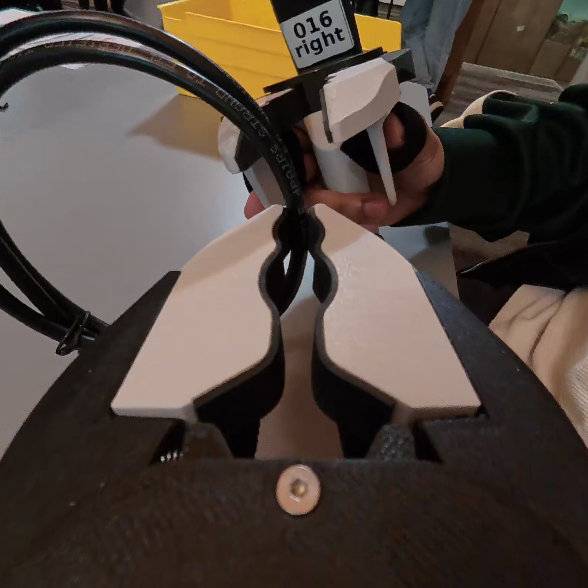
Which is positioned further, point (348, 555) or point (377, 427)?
point (377, 427)

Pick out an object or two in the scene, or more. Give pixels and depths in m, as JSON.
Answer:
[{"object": "yellow bin", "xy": [226, 34], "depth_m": 0.387}, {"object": "grey table", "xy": [78, 177], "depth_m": 0.321}]

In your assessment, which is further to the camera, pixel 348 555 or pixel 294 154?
pixel 294 154

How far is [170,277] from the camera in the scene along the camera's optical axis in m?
0.095

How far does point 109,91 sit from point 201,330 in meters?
0.507

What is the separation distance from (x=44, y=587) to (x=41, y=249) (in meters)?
0.268

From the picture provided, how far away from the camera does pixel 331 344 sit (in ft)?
0.253

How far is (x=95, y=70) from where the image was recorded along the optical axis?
49.0 centimetres

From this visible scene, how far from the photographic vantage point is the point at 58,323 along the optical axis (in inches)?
6.06

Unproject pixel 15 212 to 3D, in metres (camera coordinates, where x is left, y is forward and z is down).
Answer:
(0.212, 0.283, -0.065)

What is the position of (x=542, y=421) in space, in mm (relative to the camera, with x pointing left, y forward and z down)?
(-41, 65, 20)

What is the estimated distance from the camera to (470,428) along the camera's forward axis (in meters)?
0.065

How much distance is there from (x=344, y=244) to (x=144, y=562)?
0.253ft

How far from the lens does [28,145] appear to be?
0.345 metres

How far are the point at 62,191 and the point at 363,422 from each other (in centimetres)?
33.1

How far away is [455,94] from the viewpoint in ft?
9.314

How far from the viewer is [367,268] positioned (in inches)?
3.75
